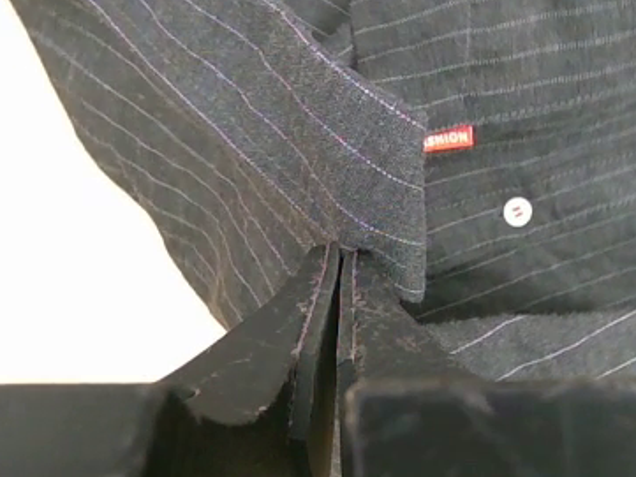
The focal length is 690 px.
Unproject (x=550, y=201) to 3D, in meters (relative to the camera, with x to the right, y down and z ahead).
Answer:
(0.085, -0.013, 0.245)

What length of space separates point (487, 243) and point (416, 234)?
12.3 cm

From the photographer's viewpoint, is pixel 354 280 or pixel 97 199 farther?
pixel 97 199

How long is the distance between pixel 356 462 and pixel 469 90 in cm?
21.6

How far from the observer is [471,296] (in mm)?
252

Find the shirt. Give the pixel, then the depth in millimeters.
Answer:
(594, 55), 228 millimeters

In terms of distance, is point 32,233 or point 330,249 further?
point 32,233

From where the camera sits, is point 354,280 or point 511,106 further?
point 511,106

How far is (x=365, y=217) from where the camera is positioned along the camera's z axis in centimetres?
13.9

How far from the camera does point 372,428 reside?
0.108ft

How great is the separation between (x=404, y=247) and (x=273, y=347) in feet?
0.162

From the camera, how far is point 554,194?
245 mm

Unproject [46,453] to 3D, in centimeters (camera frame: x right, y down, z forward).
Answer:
(-1.2, 1.0, 3.3)

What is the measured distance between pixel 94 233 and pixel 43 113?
0.050 m

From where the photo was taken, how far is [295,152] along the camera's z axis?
15.6 cm

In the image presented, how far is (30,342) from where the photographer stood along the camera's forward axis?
0.913 feet

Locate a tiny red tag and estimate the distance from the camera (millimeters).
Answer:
(448, 138), 238 millimeters

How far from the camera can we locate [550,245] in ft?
0.811

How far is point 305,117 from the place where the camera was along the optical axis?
15.2 cm
